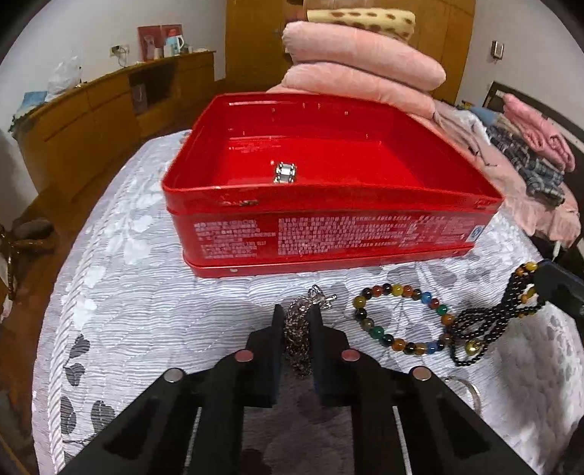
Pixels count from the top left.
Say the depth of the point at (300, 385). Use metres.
0.102 metres

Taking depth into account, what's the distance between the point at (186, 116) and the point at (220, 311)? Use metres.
2.269 metres

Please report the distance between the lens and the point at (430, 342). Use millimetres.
116 millimetres

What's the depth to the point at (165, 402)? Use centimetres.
4.9 centimetres

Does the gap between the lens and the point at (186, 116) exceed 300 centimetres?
no

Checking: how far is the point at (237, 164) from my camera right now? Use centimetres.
25.0 centimetres

